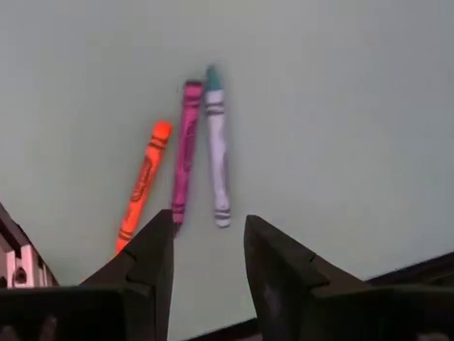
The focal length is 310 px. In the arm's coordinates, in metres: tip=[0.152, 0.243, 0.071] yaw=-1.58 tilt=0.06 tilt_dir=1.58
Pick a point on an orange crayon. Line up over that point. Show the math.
Orange crayon: at (162, 129)
Spot straight below the gripper: (208, 170)
Gap right in the picture ≈ -0.023 m
Gap up in the picture ≈ 0.022 m
Picture right, in the arm's axes = (cos(yaw), sin(yaw)) = (cos(-1.58), sin(-1.58)) = (-0.009, -1.000)
Picture up, in the arm's axes = (-sin(yaw), cos(yaw)) = (1.000, -0.009)
Move = gap right × picture right + gap up × picture up = -0.023 × (-0.009, -1.000) + 0.022 × (1.000, -0.009) = (0.022, 0.023) m
Goal = tip + move = (0.152, 0.243) + (0.022, 0.023) = (0.174, 0.266) m
Distance to move = √(0.022² + 0.023²) = 0.032 m
Lined up before the move (within 0.02 m)? 0.032 ≥ 0.02, so no
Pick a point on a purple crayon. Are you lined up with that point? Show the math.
Purple crayon: at (192, 91)
Spot straight below the gripper: (208, 170)
Gap right in the picture ≈ -0.008 m
Gap up in the picture ≈ 0.041 m
Picture right, in the arm's axes = (cos(yaw), sin(yaw)) = (cos(-1.58), sin(-1.58)) = (-0.009, -1.000)
Picture up, in the arm's axes = (-sin(yaw), cos(yaw)) = (1.000, -0.009)
Move = gap right × picture right + gap up × picture up = -0.008 × (-0.009, -1.000) + 0.041 × (1.000, -0.009) = (0.041, 0.008) m
Goal = tip + move = (0.152, 0.243) + (0.041, 0.008) = (0.193, 0.251) m
Distance to move = √(0.041² + 0.008²) = 0.042 m
Lined up (within 0.02 m)? 0.042 ≥ 0.02, so no
